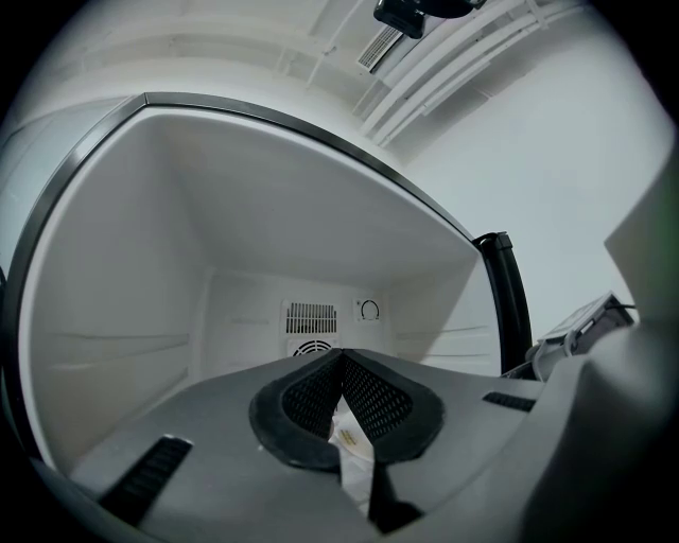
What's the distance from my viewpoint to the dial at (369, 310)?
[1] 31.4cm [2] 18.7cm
[1]
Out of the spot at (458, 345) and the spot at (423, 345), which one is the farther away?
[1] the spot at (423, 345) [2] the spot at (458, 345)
[1]
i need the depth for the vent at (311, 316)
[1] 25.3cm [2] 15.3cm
[1]
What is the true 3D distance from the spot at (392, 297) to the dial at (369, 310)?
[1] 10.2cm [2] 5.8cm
[2]
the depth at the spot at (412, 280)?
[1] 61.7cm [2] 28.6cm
[2]
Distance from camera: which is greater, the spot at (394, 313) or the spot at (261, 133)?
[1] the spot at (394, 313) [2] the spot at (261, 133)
[1]
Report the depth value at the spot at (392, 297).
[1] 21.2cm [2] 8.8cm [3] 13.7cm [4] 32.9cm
[4]
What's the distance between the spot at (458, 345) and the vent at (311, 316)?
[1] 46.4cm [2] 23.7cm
[2]
